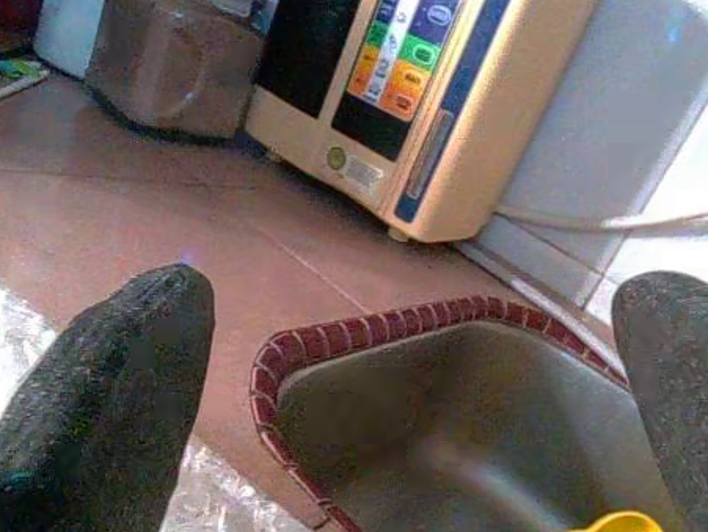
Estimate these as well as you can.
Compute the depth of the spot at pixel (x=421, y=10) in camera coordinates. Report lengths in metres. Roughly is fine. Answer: About 0.46 m
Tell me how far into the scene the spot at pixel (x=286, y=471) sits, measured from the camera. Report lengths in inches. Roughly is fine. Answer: About 9 in
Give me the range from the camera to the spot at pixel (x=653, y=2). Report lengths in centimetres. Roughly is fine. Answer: About 53 cm
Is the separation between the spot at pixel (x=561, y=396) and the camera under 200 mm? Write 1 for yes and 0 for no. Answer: 0
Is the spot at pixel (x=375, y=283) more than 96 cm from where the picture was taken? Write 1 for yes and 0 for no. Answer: 0
